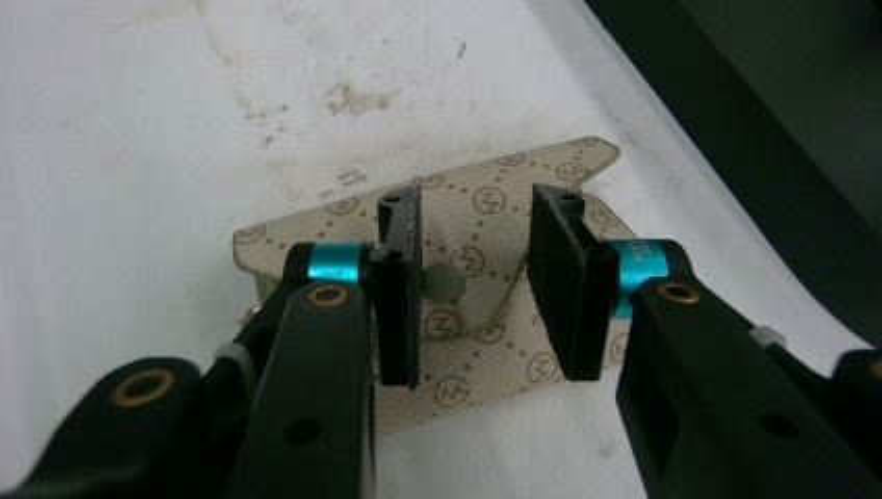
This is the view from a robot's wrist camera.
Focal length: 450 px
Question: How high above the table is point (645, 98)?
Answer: 0.0 centimetres.

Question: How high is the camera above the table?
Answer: 13.2 centimetres.

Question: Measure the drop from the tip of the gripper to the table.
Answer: 2.6 centimetres.

